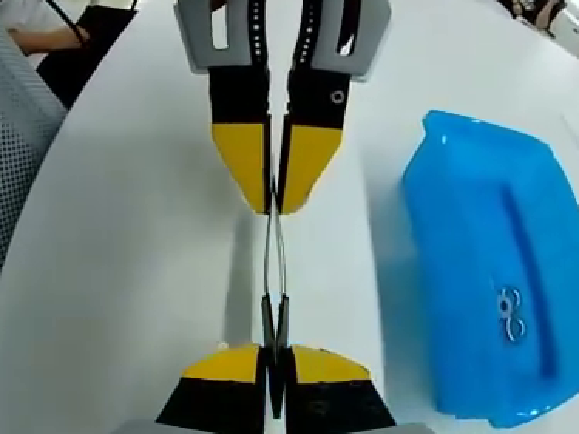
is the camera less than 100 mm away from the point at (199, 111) no
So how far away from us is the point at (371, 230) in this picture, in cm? ~18.4 cm
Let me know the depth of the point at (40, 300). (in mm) ~128 mm
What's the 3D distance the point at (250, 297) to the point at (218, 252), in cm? ~2.8 cm
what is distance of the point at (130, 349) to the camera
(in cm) ~12.9 cm
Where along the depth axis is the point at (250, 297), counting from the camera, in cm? ~15.3 cm
